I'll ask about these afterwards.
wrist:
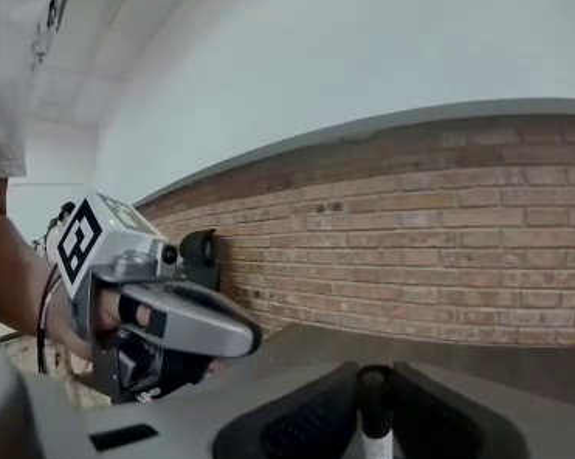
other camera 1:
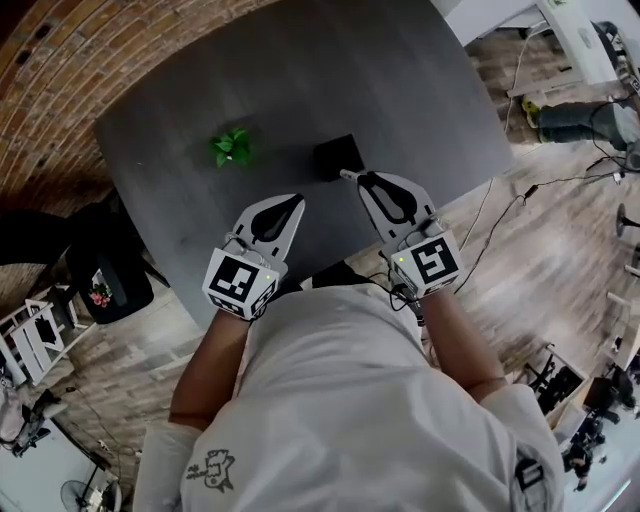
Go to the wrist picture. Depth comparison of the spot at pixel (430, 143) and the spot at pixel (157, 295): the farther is the spot at pixel (430, 143).
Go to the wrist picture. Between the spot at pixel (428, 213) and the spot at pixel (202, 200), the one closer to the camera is the spot at pixel (428, 213).
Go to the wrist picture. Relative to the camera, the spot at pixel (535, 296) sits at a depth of 374 mm.
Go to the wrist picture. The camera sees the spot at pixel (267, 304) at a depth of 1074 mm.
